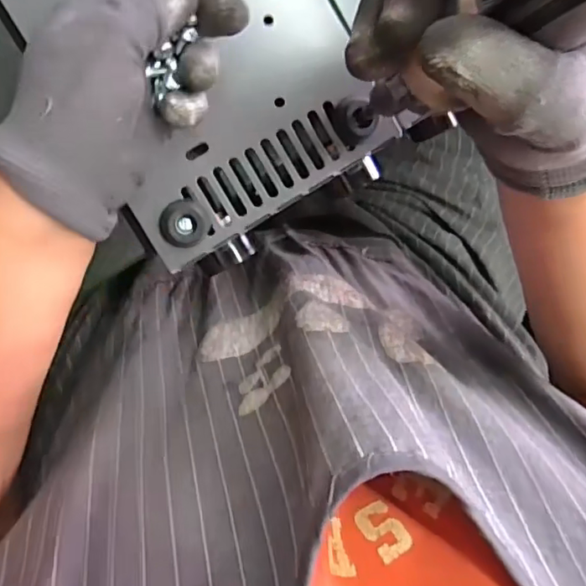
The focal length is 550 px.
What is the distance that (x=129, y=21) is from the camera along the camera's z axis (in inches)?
7.92

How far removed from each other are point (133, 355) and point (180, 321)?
0.042m

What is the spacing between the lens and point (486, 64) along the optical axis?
0.147 meters

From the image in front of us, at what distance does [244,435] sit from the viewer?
0.260 meters

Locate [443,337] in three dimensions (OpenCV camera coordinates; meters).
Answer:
(0.086, 0.023, 0.339)

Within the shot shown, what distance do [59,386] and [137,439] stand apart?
150mm

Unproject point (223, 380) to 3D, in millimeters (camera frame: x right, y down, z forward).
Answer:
(-37, 43, 295)

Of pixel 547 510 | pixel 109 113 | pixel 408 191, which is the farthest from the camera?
pixel 408 191

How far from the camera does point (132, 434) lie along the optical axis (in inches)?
10.61

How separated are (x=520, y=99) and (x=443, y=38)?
0.027 metres

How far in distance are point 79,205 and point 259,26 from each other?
14.0cm

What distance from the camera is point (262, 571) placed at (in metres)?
0.206

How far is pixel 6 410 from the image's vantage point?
251 mm

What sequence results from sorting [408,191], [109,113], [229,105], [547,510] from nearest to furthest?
[109,113], [547,510], [229,105], [408,191]

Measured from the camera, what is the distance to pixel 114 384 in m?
0.308

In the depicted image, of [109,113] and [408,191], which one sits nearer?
[109,113]

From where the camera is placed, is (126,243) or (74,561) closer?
(74,561)

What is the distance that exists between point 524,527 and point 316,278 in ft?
0.540

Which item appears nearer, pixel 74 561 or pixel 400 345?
pixel 74 561

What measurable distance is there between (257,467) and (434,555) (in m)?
0.073

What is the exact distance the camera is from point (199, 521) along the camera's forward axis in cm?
22.2

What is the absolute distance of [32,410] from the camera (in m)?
0.282

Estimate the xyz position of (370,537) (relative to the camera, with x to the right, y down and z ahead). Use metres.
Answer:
(0.027, 0.087, 0.220)
